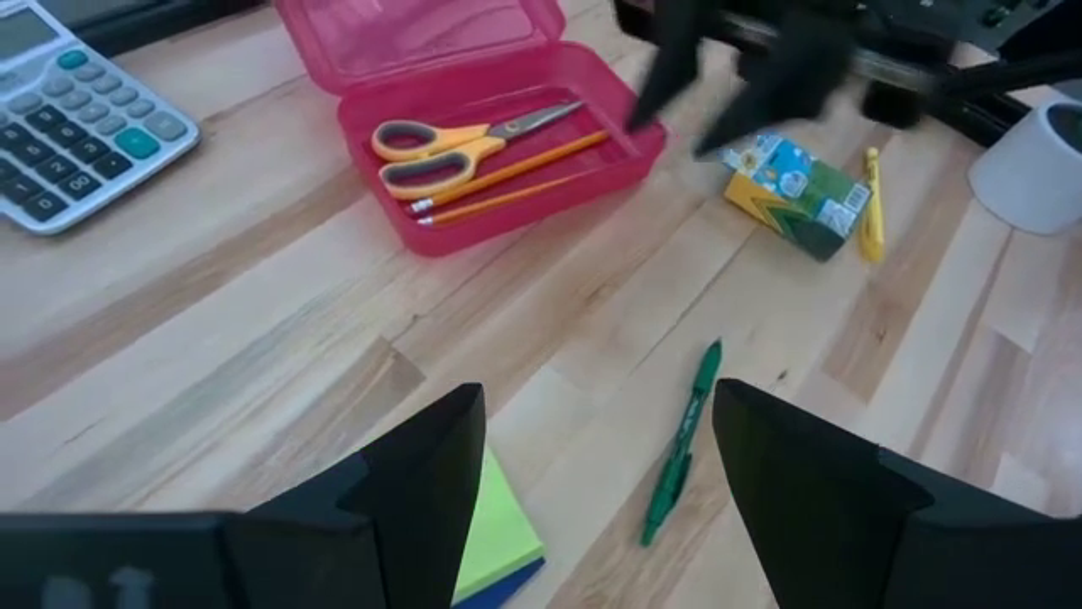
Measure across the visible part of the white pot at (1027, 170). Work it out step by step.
True size: about 9.8 cm
Edge pixels: (1025, 117), (1025, 229)
Size in pixels = 229 - 117 = 112 px
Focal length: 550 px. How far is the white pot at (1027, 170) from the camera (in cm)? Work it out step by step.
Distance from the camera = focal length * true size / size in pixels = 550 * 9.8 / 112 = 48.1 cm
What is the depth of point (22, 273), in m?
0.321
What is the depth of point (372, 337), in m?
0.338
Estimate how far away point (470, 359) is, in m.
0.341
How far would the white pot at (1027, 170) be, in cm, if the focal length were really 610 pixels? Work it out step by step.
Distance from the camera = focal length * true size / size in pixels = 610 * 9.8 / 112 = 53.4 cm
